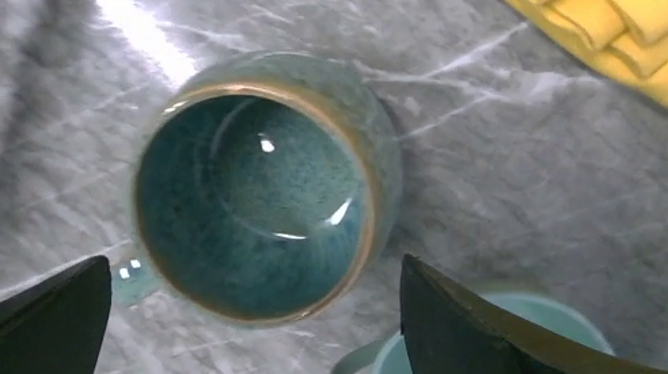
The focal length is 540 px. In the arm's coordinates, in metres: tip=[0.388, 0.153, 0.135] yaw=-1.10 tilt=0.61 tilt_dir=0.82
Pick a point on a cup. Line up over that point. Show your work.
Cup: at (268, 172)
Going straight down, the gripper lands at: (319, 170)
Gap right in the picture ≈ -0.025 m
Gap up in the picture ≈ -0.002 m
Picture right, in the arm's axes = (cos(yaw), sin(yaw)) = (cos(-1.10), sin(-1.10)) = (0.454, -0.891)
Picture up, in the arm's axes = (-sin(yaw), cos(yaw)) = (0.891, 0.454)
Move = gap right × picture right + gap up × picture up = -0.025 × (0.454, -0.891) + (-0.002) × (0.891, 0.454) = (-0.013, 0.021) m
New position = tip + move = (0.388, 0.153) + (-0.013, 0.021) = (0.375, 0.174) m
Distance to move = √((-0.013)² + 0.021²) = 0.025 m
Lined up to begin with (within 0.02 m)? 0.025 ≥ 0.02, so no
